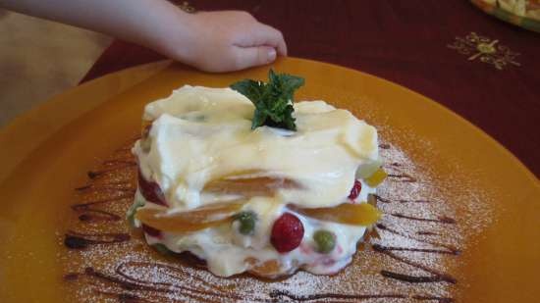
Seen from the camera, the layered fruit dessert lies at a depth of 0.387 m.
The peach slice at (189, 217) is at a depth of 0.388 m.
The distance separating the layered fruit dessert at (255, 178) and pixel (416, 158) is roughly 0.119 m.
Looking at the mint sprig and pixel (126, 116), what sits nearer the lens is the mint sprig.
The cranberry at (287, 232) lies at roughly 0.381 m from the camera.
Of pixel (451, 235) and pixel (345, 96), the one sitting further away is pixel (345, 96).
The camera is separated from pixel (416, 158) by 0.463 m.
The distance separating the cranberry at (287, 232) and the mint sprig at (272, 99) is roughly 0.070 m.
